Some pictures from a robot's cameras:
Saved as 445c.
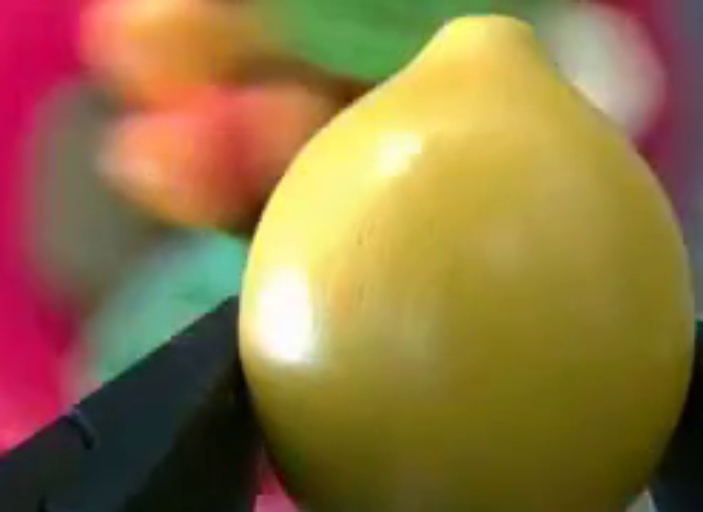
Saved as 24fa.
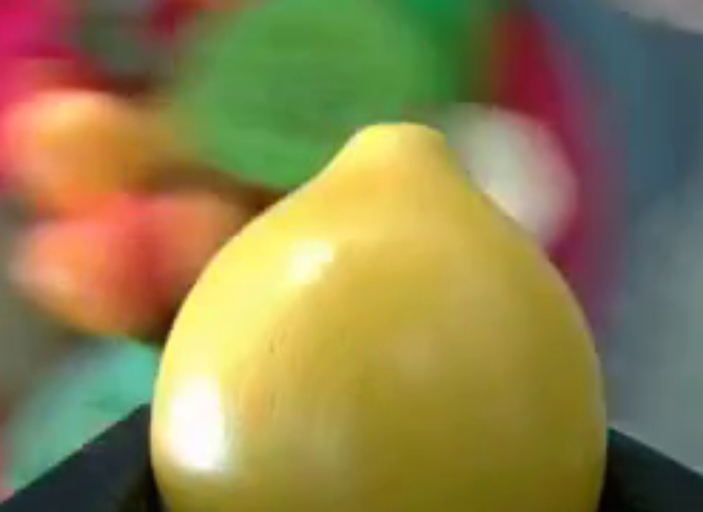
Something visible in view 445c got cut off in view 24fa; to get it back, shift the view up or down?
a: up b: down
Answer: b
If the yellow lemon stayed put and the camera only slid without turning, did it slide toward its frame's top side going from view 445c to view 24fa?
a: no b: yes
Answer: b
